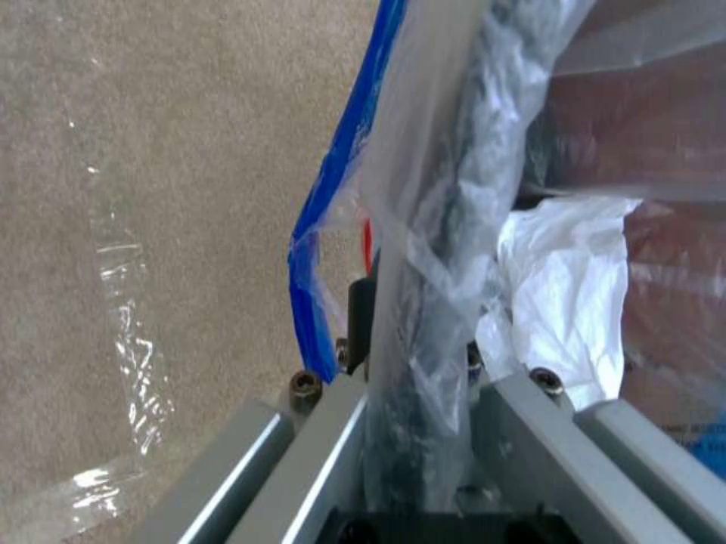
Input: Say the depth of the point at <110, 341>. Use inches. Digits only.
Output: 15.4
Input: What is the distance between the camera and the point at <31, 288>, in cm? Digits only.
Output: 37.7
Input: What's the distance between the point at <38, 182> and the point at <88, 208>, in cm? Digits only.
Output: 4.9
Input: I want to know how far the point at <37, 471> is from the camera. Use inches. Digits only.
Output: 14.4
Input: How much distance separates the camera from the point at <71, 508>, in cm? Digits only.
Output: 37.3
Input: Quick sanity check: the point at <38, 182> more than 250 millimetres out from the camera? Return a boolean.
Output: true
